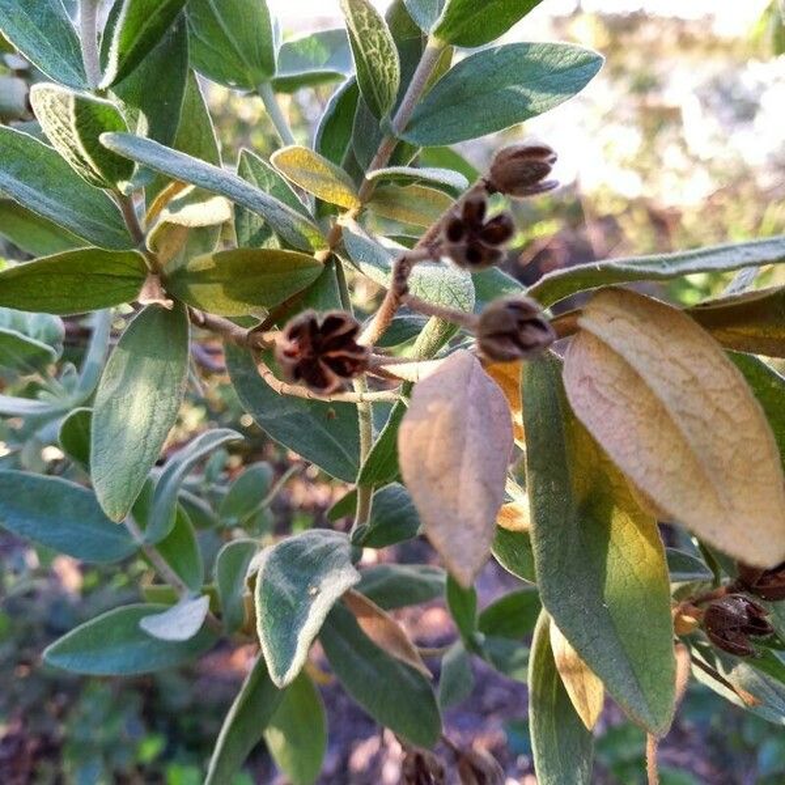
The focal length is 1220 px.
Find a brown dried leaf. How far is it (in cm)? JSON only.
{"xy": [458, 461], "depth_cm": 14.2}
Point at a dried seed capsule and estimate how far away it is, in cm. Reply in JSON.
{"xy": [322, 351], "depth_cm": 15.5}
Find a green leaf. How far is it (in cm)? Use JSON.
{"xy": [597, 556], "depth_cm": 16.6}
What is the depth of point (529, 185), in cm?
16.1
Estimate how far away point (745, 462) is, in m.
0.145
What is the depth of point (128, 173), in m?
0.194
